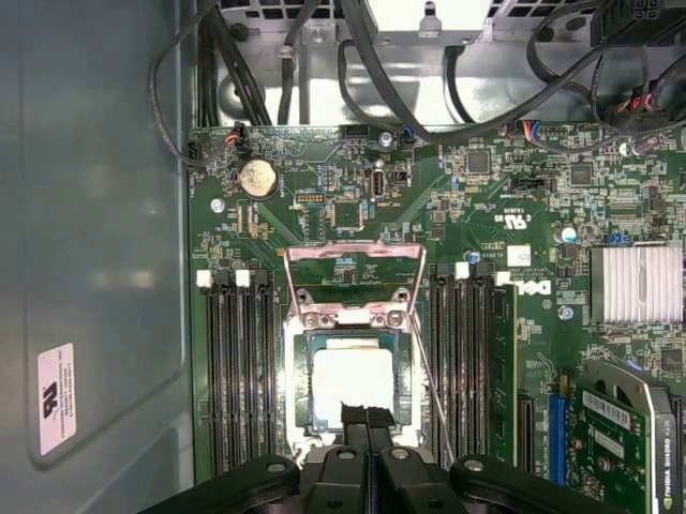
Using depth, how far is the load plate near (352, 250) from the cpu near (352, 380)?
Roughly 7.2 centimetres.
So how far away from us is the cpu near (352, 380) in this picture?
Roughly 23.4 centimetres.
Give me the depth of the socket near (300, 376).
Roughly 23.9 centimetres.
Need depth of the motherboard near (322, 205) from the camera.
Roughly 24.1 centimetres.
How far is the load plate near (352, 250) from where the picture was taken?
Roughly 23.6 centimetres.
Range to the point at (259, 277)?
Roughly 22.5 centimetres.
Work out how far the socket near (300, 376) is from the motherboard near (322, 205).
Roughly 9.7 centimetres.
